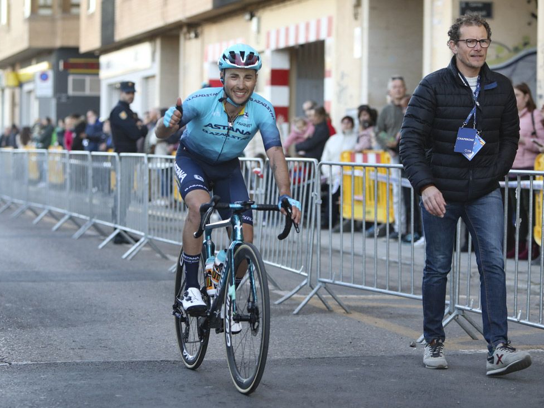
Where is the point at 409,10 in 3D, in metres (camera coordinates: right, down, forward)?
(2.41, -3.38, 19.06)

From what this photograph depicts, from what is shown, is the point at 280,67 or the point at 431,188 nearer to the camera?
the point at 431,188

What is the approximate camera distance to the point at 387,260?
8.41 meters

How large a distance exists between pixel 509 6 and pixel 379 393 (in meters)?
11.7

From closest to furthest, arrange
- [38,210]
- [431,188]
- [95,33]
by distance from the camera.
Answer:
[431,188] → [38,210] → [95,33]

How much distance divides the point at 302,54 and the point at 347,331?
52.7 ft

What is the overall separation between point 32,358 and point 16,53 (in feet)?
139

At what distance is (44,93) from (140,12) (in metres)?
11.0

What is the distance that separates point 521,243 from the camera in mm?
10378

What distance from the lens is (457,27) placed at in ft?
20.9

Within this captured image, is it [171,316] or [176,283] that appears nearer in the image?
[176,283]

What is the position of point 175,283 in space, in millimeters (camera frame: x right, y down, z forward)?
(-599, 499, 6782)

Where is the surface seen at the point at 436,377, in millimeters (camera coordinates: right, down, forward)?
(960, 1009, 6342)

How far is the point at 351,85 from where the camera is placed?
1951cm

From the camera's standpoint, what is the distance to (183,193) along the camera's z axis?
6700mm

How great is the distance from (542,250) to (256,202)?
4227mm

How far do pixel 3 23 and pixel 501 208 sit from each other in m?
46.4

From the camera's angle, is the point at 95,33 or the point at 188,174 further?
the point at 95,33

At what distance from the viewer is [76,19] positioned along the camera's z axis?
44579 millimetres

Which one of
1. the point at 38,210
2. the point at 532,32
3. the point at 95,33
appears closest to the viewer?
the point at 532,32

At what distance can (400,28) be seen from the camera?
19074mm

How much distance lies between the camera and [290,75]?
76.8ft

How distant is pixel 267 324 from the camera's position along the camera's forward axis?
5.50m
